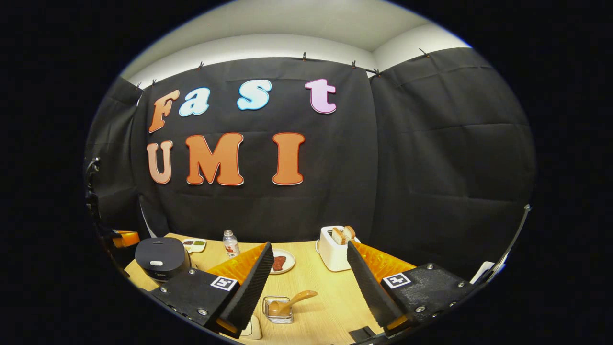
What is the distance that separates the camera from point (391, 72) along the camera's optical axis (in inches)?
27.94

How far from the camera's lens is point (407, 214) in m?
0.66

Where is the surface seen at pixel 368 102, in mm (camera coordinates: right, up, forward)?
(412, 563, 873)

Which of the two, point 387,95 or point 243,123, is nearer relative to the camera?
point 243,123

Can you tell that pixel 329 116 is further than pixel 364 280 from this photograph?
Yes

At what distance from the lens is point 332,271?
1.622 ft

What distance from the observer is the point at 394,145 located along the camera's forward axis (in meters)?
0.78

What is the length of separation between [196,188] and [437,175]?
1247 mm

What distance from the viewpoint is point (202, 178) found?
690 millimetres

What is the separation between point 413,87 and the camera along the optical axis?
1.958 feet

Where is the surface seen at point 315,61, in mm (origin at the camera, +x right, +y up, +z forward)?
(51, 888, 767)

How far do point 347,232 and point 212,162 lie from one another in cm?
74.6

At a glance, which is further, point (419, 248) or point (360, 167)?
point (360, 167)

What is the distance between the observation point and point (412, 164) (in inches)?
26.33

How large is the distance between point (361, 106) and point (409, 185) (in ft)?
2.06

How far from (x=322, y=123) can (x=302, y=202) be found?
51.6 cm

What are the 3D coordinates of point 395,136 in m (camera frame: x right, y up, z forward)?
(0.516, 0.264, 0.771)

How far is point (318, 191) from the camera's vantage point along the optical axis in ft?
2.77

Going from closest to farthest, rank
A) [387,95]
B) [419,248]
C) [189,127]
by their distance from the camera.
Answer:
1. [419,248]
2. [189,127]
3. [387,95]

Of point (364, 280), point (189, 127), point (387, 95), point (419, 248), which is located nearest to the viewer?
point (364, 280)

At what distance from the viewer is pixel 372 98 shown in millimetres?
883

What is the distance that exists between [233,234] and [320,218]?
1.723 ft

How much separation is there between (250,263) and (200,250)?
78.3 centimetres
